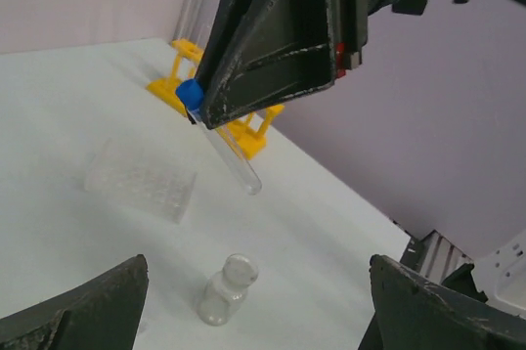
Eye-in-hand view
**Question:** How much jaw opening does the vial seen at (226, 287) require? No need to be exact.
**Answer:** 0.04 meters

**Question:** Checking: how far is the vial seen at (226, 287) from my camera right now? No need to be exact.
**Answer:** 0.41 meters

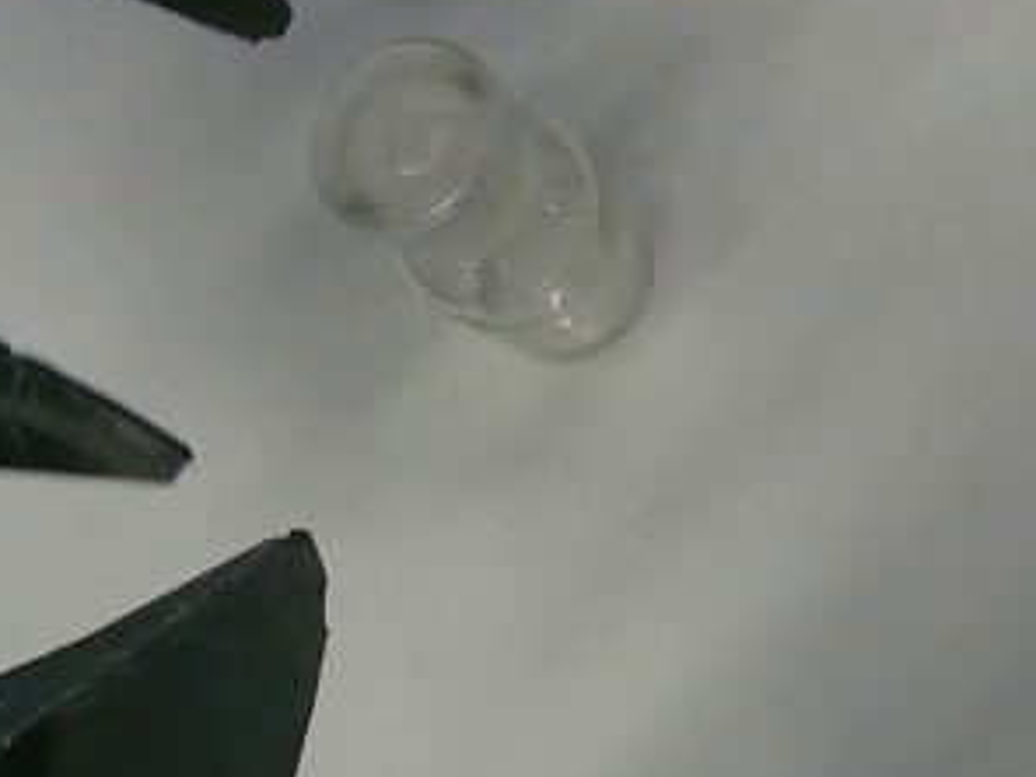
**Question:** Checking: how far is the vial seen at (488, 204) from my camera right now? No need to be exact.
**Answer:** 0.25 meters

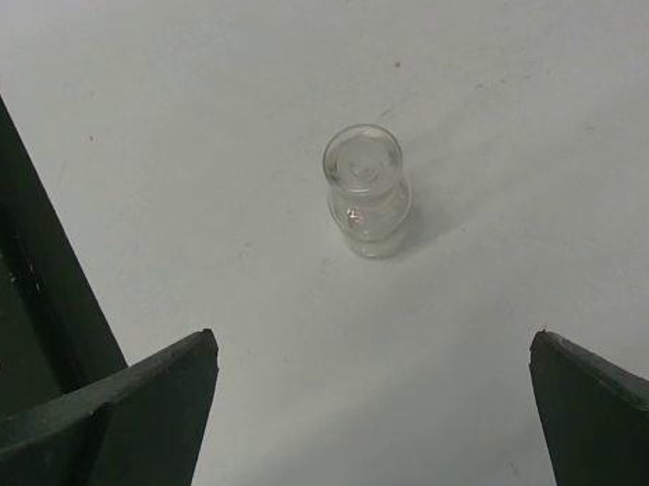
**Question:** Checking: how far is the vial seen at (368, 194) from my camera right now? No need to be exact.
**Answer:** 0.26 meters

